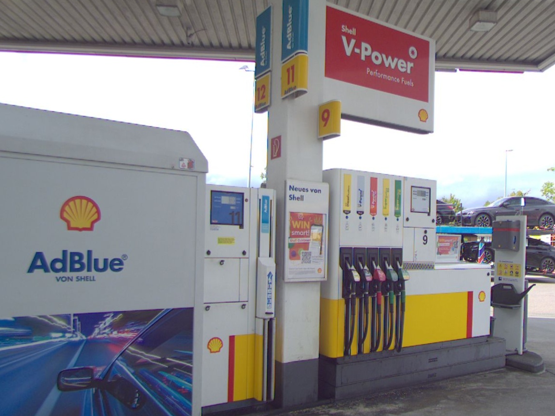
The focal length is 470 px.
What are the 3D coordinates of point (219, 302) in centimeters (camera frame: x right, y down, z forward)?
(-47, 73, 382)

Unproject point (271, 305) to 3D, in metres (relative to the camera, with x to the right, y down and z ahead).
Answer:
(-0.05, 0.86, 4.30)

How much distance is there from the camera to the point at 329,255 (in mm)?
4412

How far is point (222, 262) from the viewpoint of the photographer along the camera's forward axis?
12.8 feet

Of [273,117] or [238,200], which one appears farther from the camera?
[273,117]

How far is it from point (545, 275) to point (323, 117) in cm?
2134

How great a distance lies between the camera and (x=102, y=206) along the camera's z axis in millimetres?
3279

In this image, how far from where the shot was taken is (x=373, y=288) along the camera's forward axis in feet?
14.7

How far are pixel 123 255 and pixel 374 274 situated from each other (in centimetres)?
229

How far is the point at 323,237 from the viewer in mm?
4475

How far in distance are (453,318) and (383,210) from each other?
1.58m

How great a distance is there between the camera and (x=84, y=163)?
3.27 metres

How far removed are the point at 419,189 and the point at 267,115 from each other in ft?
5.95

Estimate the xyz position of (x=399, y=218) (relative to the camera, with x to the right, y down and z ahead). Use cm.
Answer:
(127, 10, 482)

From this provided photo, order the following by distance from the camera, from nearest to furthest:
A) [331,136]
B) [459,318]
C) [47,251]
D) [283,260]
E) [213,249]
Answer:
[47,251], [213,249], [283,260], [331,136], [459,318]

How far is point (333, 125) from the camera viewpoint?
418 cm

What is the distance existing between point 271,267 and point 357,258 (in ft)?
2.76

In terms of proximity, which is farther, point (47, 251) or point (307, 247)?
point (307, 247)

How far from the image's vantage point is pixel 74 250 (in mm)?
3216

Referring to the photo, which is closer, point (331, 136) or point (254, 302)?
point (254, 302)

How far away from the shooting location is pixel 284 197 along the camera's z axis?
4.17 meters

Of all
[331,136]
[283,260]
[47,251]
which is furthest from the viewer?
[331,136]

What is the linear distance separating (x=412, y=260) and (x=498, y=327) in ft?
6.83
